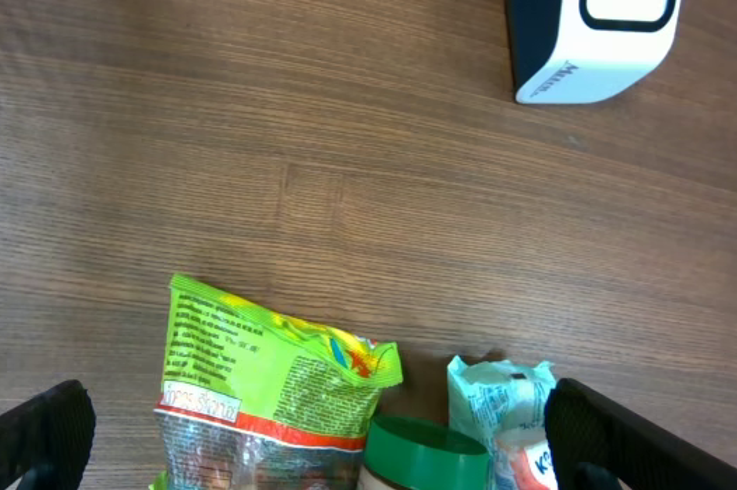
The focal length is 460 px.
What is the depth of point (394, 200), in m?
0.301
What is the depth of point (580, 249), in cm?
33.1
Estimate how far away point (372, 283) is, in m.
0.292
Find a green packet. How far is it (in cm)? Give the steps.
Position in the image: (272, 377)
Edge pixels: (162, 384), (374, 409)
Apparent size = sqrt((374 - 162)^2 + (409 - 384)^2) = 213 px
True size ≈ 11.7 cm
Distance from the camera = focal length * true size / apparent size = 460 * 11.7 / 213 = 25.3 cm
